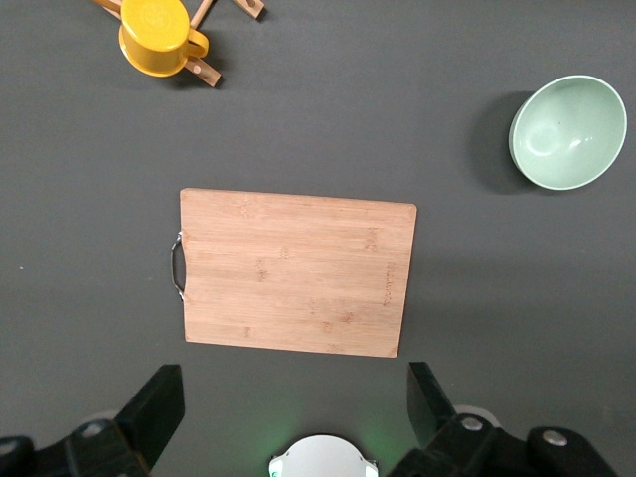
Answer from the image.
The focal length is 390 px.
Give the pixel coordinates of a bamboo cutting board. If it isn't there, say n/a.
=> (297, 273)
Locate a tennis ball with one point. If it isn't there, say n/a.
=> n/a
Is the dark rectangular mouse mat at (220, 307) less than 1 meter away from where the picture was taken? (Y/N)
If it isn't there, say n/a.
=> n/a
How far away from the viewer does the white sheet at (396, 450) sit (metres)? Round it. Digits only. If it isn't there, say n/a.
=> n/a
